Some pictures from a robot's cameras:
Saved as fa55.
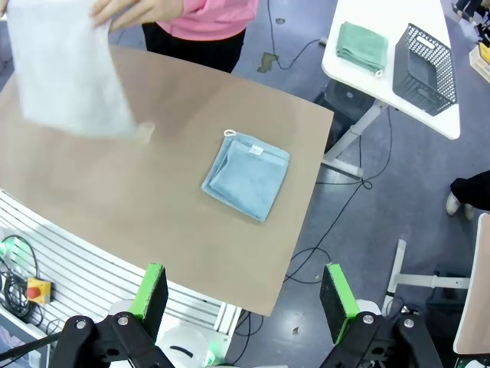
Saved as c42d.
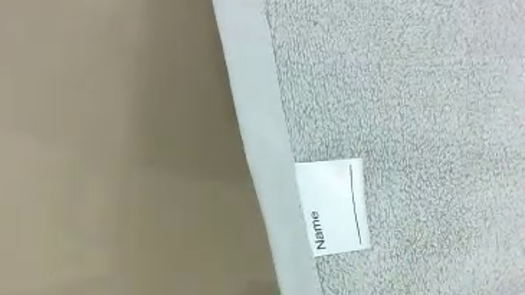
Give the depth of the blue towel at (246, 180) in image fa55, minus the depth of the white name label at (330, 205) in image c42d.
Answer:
467 millimeters
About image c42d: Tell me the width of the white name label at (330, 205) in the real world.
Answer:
~27 millimeters
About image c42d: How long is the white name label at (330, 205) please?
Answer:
~39 millimeters
